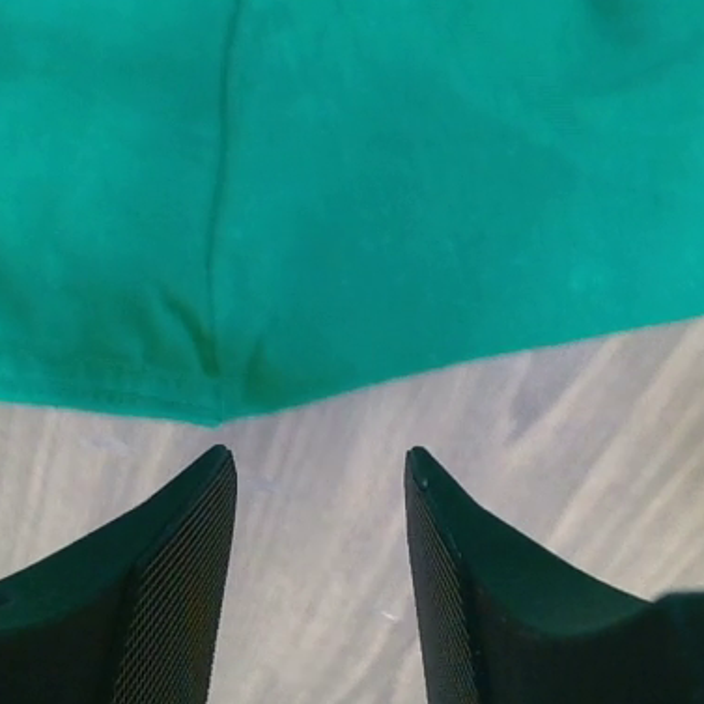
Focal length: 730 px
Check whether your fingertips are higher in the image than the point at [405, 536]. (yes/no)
yes
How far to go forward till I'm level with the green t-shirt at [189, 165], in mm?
51 mm
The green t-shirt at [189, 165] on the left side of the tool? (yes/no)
yes
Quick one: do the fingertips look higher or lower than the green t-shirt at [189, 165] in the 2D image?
lower
